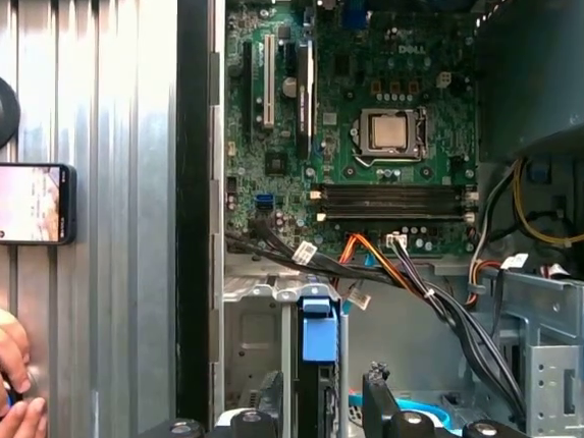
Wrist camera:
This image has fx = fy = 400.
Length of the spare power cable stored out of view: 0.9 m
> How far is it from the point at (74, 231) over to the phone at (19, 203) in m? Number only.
0.057
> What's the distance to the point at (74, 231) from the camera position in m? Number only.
0.397
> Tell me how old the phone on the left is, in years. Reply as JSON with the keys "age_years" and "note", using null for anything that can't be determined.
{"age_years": null, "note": "The phone's age can't be told from the photo."}
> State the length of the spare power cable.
0.9 m
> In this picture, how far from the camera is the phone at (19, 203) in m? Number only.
0.391
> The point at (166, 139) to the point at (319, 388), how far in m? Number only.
0.281
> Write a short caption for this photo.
Inside an open desktop computer
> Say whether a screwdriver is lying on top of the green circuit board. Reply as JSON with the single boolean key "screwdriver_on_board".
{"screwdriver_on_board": false}
